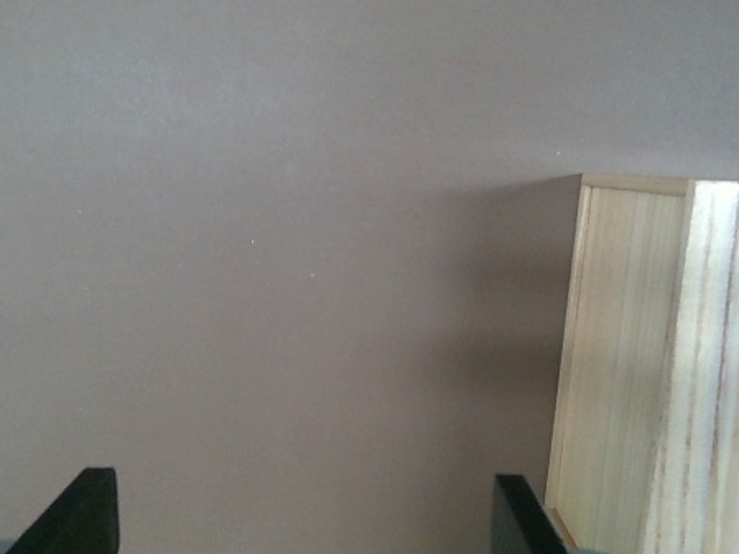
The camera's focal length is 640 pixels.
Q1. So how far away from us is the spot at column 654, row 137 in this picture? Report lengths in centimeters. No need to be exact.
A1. 60 centimeters.

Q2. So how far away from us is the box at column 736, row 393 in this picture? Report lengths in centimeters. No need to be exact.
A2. 42 centimeters.

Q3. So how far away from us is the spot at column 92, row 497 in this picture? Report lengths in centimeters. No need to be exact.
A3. 14 centimeters.

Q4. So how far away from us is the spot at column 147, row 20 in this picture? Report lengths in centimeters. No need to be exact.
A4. 58 centimeters.

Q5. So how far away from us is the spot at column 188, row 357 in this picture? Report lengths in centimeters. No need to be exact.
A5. 63 centimeters.

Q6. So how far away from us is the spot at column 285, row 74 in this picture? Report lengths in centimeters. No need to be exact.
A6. 59 centimeters.

